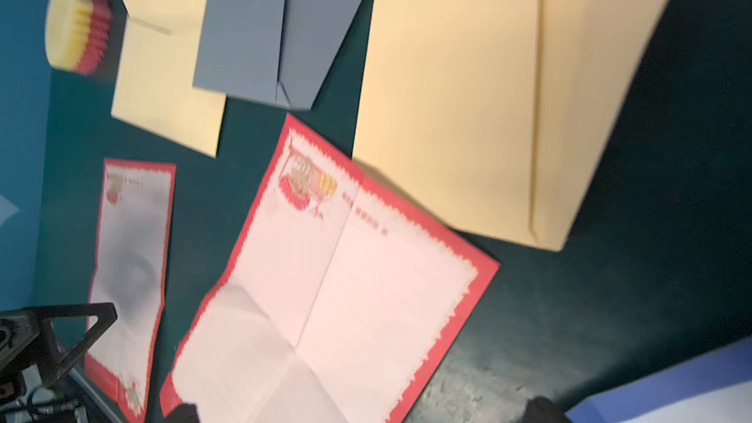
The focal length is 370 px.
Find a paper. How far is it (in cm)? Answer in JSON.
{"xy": [342, 300], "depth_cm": 22.9}
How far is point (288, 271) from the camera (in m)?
0.258
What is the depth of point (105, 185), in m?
0.442
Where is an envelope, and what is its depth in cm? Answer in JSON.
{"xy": [519, 8], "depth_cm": 17.3}
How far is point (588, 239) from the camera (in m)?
0.155
